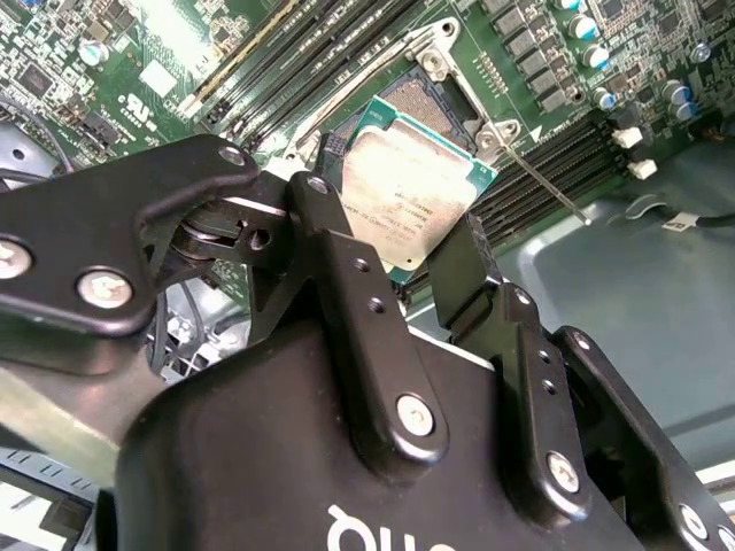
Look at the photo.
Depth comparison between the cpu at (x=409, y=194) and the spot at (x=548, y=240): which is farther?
the spot at (x=548, y=240)
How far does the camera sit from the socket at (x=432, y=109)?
0.215 m
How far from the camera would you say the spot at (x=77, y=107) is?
0.218 m
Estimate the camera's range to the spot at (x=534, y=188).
0.241 m
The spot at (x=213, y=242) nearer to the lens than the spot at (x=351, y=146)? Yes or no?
yes
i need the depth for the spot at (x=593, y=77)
0.208 m
